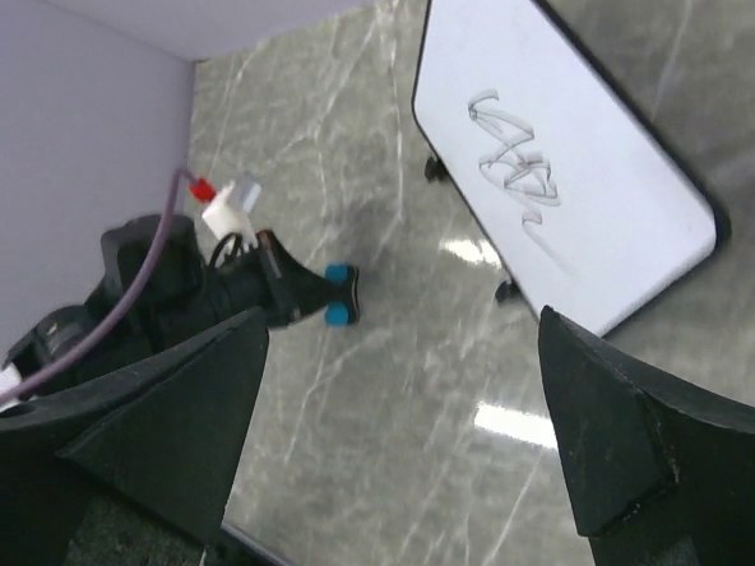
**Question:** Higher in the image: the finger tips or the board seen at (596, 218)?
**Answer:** the board seen at (596, 218)

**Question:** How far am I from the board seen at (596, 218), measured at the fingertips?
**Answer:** approx 20.7 centimetres

